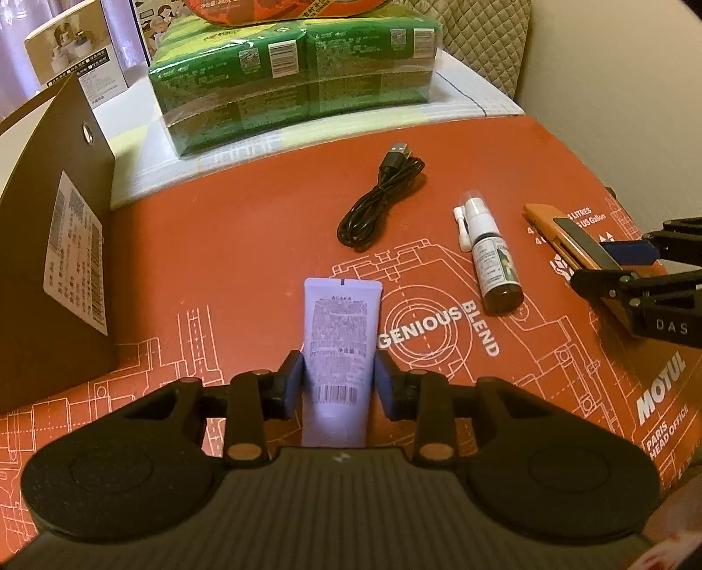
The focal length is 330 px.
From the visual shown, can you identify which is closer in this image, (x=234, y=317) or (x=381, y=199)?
(x=234, y=317)

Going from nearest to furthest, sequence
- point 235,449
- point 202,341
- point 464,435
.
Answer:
point 235,449 → point 464,435 → point 202,341

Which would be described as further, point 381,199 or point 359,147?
point 359,147

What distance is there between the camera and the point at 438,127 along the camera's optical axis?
0.951 feet

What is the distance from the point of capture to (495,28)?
1.804 feet

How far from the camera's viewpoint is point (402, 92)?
289 mm

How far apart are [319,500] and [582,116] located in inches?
37.47

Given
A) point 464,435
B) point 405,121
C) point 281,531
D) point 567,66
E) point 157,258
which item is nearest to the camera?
point 281,531

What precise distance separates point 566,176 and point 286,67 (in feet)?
0.92

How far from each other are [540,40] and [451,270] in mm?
873

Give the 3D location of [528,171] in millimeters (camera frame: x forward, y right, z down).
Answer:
(259, 174, -100)

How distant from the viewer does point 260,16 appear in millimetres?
219

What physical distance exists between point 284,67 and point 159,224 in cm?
16.5

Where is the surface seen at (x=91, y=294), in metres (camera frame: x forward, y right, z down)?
(0.163, -0.159, 0.010)

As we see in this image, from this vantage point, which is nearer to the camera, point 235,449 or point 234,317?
point 235,449

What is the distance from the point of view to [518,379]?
0.16 meters

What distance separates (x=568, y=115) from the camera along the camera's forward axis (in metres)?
0.64

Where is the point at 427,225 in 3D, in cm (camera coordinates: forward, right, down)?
(22.4, 6.0, -3.7)

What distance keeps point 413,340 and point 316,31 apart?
0.25 meters

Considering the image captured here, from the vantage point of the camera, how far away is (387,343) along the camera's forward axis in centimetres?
17.9

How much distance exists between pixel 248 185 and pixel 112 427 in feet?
0.73

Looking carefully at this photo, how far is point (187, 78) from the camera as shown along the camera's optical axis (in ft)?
0.68

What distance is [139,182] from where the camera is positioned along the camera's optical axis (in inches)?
10.14
